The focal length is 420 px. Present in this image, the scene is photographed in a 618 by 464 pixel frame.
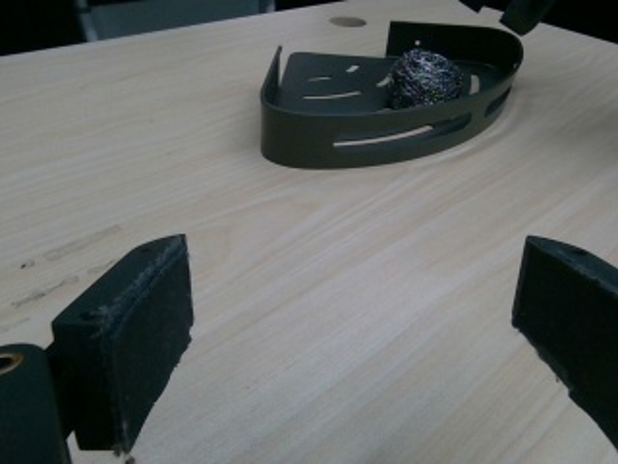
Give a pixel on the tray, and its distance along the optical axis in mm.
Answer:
[323,124], 271 mm

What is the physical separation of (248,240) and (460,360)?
4.93 inches

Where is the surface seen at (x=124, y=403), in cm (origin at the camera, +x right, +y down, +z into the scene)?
(-3.0, 2.8, 6.9)

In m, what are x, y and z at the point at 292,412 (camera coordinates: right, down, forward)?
(-0.006, 0.072, 0.166)

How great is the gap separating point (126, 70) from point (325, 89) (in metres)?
0.190

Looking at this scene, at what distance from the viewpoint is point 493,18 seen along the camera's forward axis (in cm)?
56.9

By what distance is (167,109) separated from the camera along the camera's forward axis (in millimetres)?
347

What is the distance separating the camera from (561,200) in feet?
0.902

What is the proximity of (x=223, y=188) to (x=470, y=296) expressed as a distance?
16.1cm

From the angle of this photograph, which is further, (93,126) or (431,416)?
(93,126)

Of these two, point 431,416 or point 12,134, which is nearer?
point 431,416

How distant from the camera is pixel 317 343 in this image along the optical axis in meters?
0.189

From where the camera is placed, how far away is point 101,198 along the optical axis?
0.259 meters

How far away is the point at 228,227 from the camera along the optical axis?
244 mm

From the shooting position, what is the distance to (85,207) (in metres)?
0.252

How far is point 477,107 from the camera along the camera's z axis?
1.030 feet

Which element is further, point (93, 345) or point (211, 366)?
point (211, 366)

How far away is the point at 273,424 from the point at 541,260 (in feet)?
0.392
